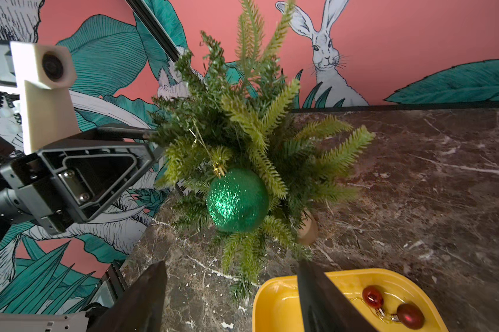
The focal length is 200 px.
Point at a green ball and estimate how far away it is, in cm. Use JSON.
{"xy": [238, 195], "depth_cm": 16.0}
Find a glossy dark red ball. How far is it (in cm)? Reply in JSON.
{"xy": [373, 298], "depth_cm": 29.9}
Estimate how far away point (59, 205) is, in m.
0.149
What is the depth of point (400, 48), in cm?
39.0
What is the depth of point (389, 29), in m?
0.378
